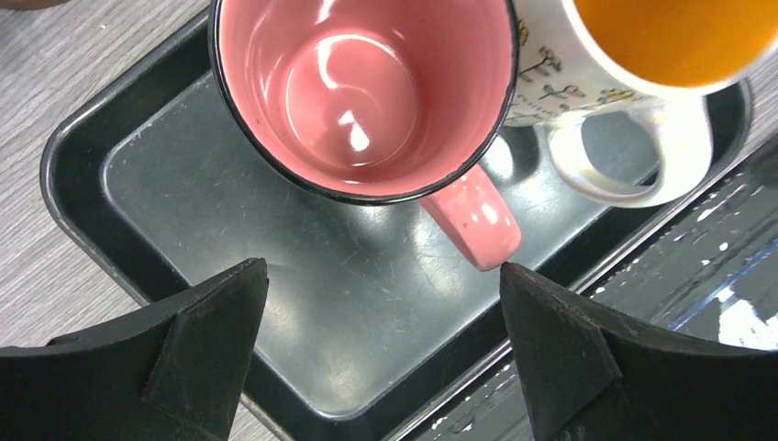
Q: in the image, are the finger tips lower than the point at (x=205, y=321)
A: no
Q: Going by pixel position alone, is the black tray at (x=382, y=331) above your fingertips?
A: no
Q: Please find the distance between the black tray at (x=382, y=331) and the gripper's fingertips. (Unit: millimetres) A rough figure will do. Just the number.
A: 108
